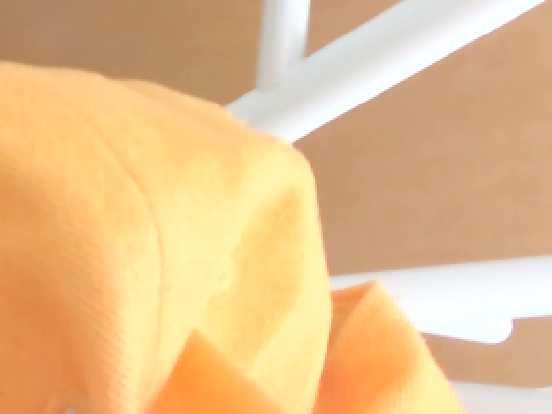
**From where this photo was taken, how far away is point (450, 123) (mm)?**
Approx. 1638 millimetres

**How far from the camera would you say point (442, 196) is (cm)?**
Approx. 168.1 centimetres

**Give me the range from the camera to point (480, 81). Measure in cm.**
Approx. 160.9 centimetres

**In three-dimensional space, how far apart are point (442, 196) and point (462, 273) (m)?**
Approx. 1.287 metres

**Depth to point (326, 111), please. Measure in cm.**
Approx. 33.3 centimetres

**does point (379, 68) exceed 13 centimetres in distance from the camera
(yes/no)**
Yes

